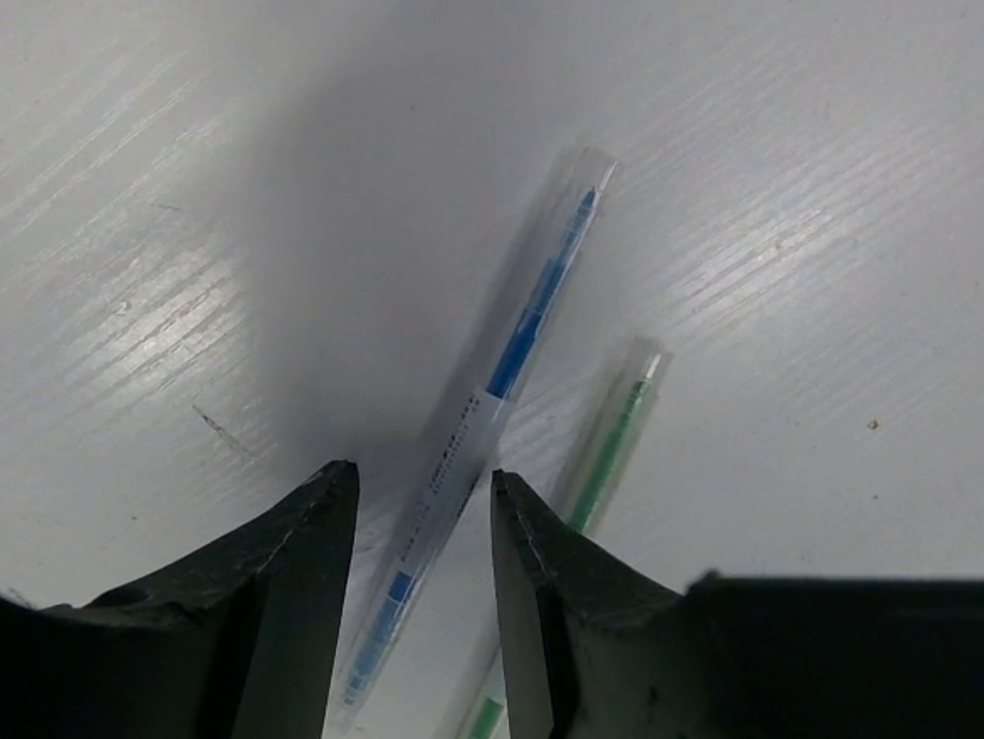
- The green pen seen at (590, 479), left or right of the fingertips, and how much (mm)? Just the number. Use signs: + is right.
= +41
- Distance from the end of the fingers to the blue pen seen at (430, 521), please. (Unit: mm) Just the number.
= 15
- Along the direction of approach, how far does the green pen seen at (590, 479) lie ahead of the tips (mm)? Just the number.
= 8
